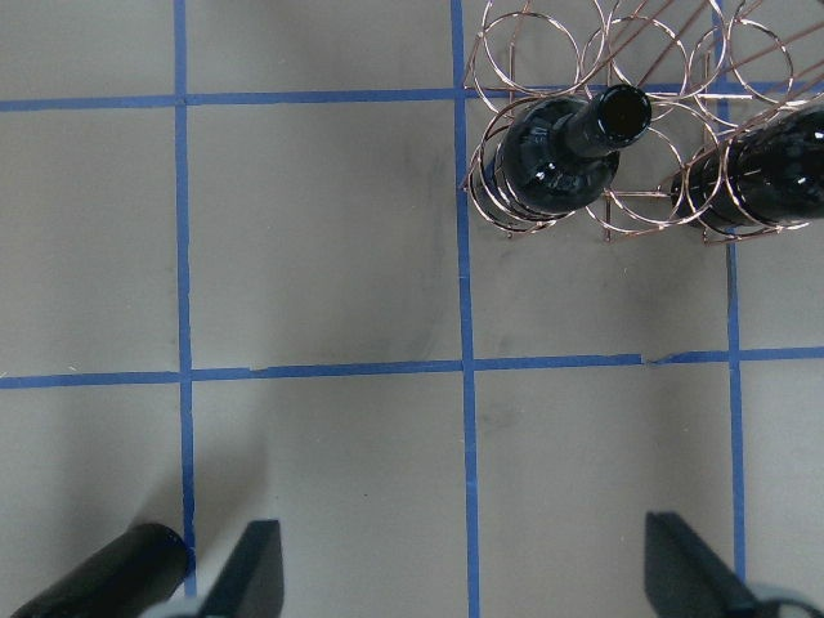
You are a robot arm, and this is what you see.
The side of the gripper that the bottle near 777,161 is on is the right.
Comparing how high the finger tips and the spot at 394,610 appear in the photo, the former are higher.
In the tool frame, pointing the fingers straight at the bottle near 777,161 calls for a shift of 22 centimetres right and 13 centimetres up.
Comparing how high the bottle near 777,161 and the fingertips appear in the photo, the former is higher.
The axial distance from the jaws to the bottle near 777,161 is 23 centimetres.
